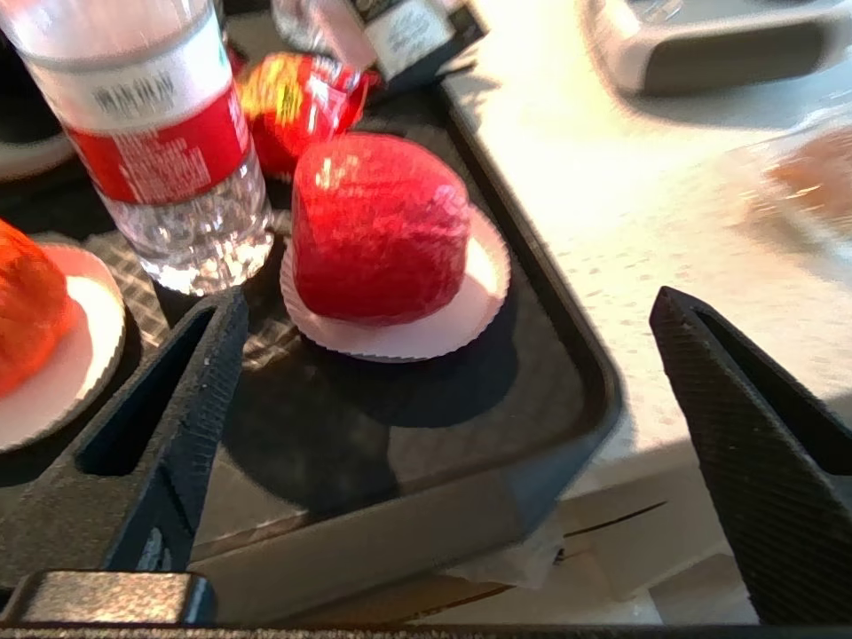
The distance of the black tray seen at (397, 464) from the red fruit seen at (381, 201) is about 104 millimeters.
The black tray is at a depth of 230 millimeters.
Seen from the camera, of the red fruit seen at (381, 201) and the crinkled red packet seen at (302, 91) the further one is the crinkled red packet.
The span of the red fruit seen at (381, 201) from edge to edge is 69 millimeters.
